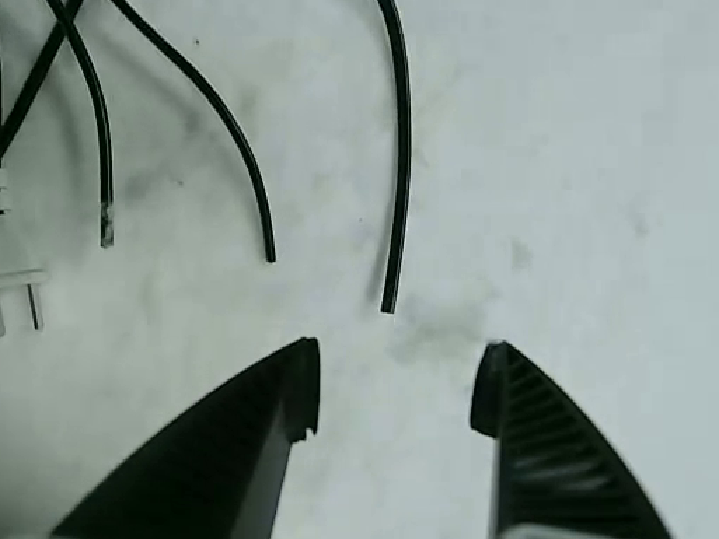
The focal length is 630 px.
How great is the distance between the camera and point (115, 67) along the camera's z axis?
8.57 inches

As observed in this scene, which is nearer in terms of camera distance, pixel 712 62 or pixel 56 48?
pixel 56 48

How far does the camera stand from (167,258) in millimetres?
220

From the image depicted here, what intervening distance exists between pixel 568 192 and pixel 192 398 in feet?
0.523

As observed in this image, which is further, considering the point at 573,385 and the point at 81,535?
the point at 573,385

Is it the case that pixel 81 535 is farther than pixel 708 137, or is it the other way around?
pixel 708 137

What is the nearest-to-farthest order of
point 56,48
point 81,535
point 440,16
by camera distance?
point 81,535 → point 56,48 → point 440,16

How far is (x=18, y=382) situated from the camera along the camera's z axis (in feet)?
0.691

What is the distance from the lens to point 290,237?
0.748ft

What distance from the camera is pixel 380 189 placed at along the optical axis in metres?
0.234

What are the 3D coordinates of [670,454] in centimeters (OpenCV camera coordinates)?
(12.1, 7.2, 25.3)

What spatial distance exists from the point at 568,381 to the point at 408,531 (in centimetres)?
8.2

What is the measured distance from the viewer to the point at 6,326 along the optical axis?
0.210 meters

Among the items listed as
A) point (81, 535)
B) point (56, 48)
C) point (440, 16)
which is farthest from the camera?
point (440, 16)

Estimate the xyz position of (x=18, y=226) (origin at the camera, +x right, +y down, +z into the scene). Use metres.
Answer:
(-0.114, -0.015, 0.210)

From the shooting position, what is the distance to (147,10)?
0.220 metres

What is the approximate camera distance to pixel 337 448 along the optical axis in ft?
0.754

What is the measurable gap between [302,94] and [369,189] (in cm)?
4.2

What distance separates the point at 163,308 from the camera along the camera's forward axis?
220 millimetres

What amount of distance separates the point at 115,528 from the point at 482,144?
0.195m

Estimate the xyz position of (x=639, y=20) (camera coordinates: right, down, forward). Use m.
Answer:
(0.110, -0.098, 0.254)

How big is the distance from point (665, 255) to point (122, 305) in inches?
8.08

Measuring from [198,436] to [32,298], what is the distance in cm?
13.7
